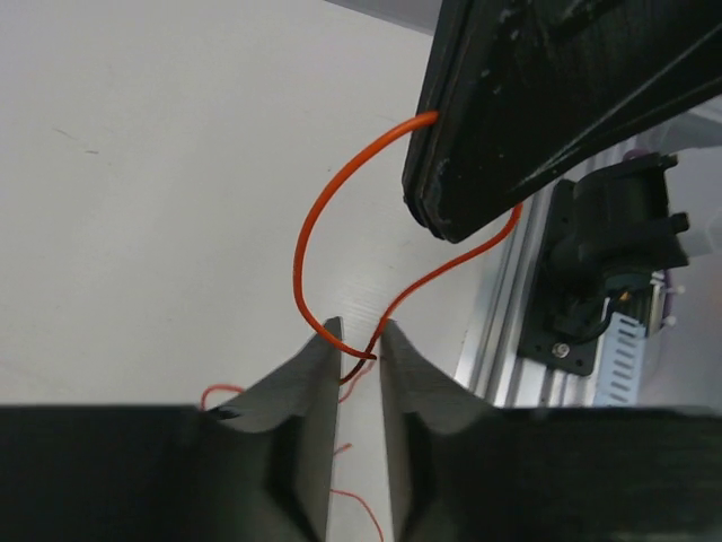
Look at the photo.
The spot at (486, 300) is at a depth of 0.431 meters.
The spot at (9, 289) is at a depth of 0.395 meters.
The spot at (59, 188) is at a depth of 0.431 meters.
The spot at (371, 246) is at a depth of 0.437 meters.
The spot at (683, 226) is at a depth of 0.291 meters.
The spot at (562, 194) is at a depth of 0.467 meters.
